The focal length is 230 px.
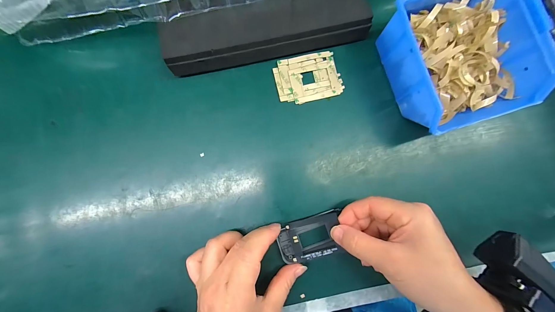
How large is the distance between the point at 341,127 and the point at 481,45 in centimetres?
14.7

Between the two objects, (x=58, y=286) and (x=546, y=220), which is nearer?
(x=58, y=286)

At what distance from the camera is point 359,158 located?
0.257 m

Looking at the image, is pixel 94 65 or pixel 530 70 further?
pixel 94 65

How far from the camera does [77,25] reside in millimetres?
239

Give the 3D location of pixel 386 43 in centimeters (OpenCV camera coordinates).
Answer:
(11.6, -11.9, 24.8)

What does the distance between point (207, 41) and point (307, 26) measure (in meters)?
0.101

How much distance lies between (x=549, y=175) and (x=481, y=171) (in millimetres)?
83

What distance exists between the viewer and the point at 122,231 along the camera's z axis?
241mm

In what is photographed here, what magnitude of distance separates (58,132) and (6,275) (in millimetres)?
153

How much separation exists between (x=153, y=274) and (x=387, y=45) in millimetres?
341

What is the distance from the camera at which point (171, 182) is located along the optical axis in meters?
0.250

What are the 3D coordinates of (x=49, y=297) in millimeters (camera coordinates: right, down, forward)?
(-227, 141, 232)

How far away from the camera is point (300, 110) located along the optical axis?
261 millimetres

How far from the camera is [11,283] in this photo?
0.773 ft

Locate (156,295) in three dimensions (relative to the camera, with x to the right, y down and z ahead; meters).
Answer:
(-0.123, 0.142, 0.237)

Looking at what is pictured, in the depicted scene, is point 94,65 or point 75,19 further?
point 94,65

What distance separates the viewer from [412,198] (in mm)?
257

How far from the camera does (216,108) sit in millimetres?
261

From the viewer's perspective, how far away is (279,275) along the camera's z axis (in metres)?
0.225

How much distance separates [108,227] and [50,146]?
11.0cm
